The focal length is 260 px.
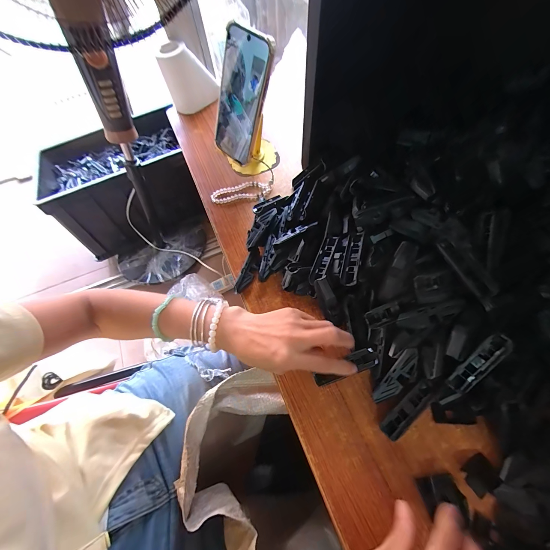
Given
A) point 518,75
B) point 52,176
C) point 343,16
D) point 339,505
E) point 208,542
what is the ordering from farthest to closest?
1. point 52,176
2. point 518,75
3. point 208,542
4. point 343,16
5. point 339,505

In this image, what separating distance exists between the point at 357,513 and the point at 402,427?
92mm

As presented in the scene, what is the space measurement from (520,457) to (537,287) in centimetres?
17.7

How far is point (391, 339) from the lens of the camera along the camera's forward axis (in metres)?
0.297

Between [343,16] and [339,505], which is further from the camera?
[343,16]

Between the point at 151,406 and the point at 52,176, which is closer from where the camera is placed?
the point at 151,406

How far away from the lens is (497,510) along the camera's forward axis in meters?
0.248

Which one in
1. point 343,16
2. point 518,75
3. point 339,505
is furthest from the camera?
point 518,75

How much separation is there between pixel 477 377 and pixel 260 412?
269 millimetres

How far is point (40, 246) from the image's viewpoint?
153.6 centimetres

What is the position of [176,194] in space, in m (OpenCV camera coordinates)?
(-0.386, -0.317, 1.017)

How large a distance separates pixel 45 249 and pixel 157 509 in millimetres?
1785

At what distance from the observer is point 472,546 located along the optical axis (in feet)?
0.659

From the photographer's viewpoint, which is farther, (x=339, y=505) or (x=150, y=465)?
(x=150, y=465)

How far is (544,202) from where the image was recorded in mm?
284

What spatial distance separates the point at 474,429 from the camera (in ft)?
0.914

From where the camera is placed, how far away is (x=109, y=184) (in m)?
0.860

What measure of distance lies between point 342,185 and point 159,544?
0.514m

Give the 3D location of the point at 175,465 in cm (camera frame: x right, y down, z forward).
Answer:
(-13.9, 26.8, 36.4)

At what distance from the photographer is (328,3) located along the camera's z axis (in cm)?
26.6

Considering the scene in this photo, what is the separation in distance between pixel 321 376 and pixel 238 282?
0.524ft

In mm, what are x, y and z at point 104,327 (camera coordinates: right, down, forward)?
(-207, 63, 314)

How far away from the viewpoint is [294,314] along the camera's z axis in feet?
0.936
